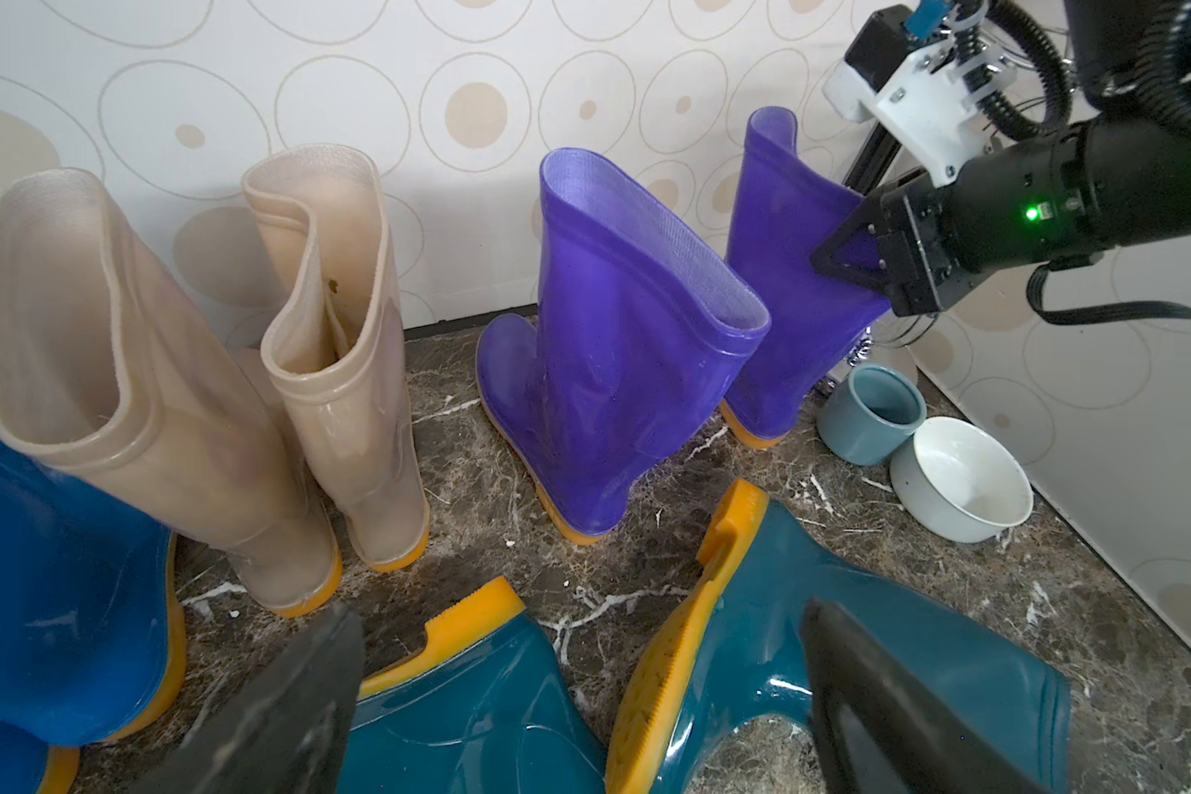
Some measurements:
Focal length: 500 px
Q: Determine the physical width of the grey-blue cup. (in mm) No need to be exact.
A: 101
Q: How far away does the white bowl sit from the point where this was shot? (in mm) No need to be exact.
A: 519
Q: What's the range from the camera to the purple boot seen at x=602, y=386? (in mm) No need to be exact.
A: 308
Q: Work out how far the grey-blue cup is from the camera's viewpoint. (in mm) No need to be exact.
A: 522
